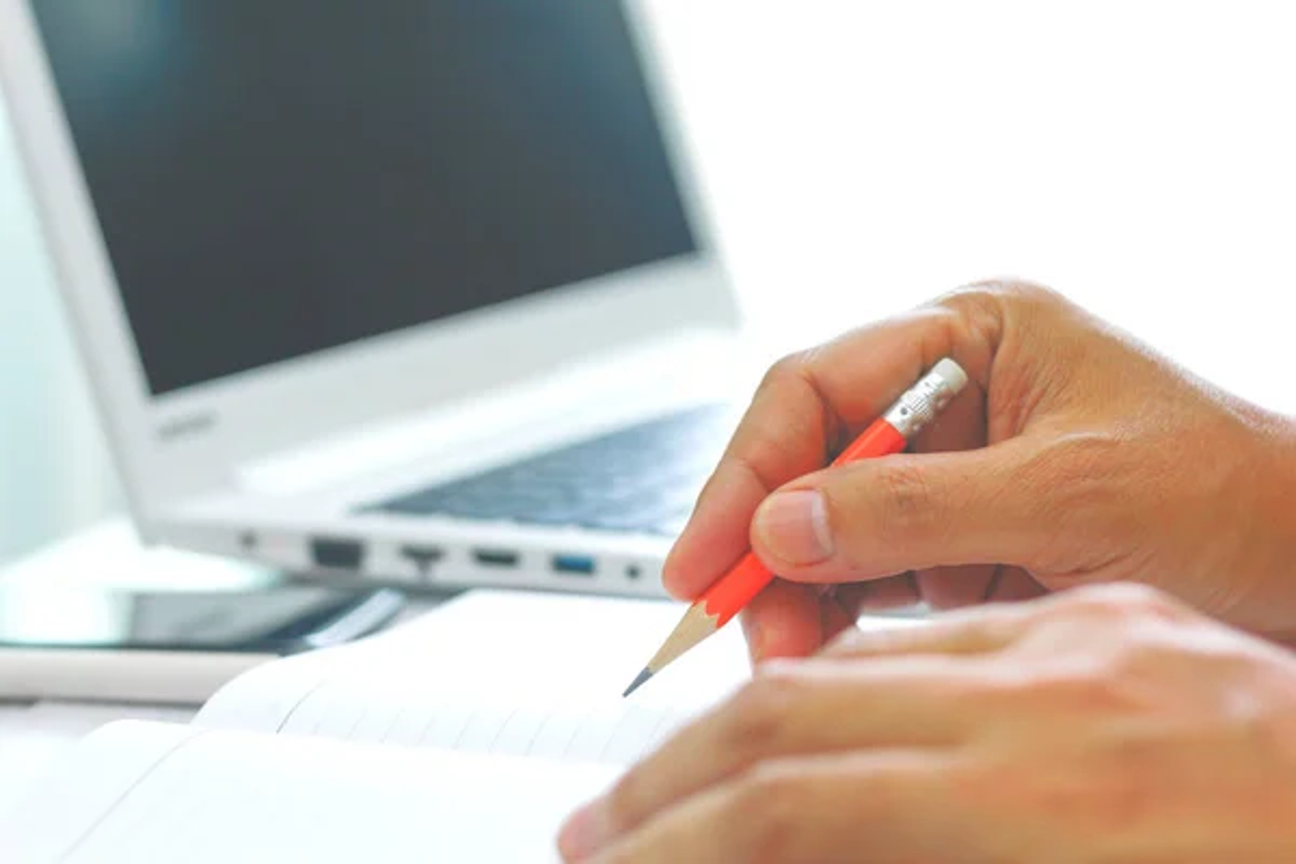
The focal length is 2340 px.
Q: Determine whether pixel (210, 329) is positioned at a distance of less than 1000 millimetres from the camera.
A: Yes
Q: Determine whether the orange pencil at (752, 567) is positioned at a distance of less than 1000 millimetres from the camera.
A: Yes
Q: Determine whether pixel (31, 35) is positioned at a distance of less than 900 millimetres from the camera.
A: Yes
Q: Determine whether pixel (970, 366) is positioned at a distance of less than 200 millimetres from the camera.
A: No
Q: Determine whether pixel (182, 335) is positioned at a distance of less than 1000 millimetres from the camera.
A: Yes
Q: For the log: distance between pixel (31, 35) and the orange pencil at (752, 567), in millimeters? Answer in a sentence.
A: In the real scene, pixel (31, 35) and the orange pencil at (752, 567) are separated by 272 millimetres, point to point.
